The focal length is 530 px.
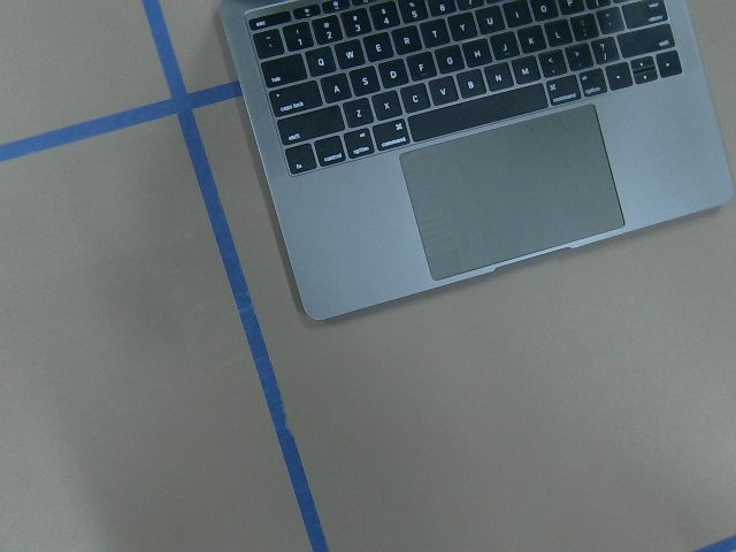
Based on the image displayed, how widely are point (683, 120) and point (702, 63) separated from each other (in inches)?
1.65

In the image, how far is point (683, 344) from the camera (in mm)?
369

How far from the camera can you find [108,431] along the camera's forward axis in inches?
13.06

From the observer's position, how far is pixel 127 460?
333mm

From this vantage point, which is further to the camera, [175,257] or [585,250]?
[585,250]

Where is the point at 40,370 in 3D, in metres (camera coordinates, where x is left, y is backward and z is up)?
(0.202, -0.328, -0.057)

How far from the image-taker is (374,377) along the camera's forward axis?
34.8 centimetres

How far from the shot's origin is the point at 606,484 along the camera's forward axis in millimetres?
364

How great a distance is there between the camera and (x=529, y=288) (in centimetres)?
35.7

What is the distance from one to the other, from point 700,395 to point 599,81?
0.23 metres

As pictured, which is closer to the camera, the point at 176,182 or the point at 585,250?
the point at 176,182

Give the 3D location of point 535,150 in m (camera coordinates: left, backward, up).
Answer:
(-0.110, -0.351, 0.084)

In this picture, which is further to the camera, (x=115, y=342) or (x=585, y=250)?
(x=585, y=250)

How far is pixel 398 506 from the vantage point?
1.147 ft

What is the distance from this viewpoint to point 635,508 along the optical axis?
366 millimetres

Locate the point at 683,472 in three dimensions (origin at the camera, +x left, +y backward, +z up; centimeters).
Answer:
(-22.0, -37.0, -13.5)

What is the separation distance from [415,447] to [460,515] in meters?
0.06

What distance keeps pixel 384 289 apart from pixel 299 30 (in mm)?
172

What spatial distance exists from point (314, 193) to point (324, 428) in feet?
0.49

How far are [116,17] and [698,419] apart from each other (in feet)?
1.54

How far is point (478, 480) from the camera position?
1.164ft
